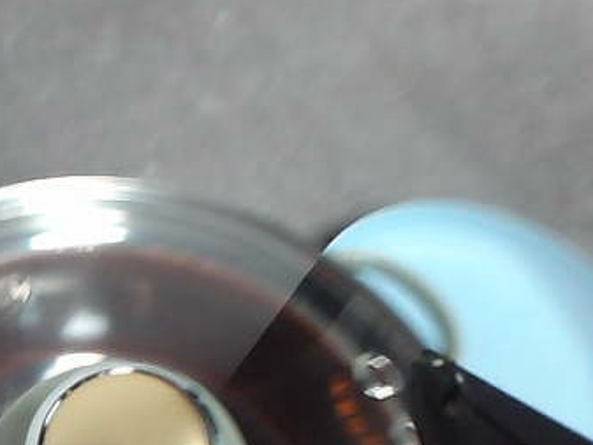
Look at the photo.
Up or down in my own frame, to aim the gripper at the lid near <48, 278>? down
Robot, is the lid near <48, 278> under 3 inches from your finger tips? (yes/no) no
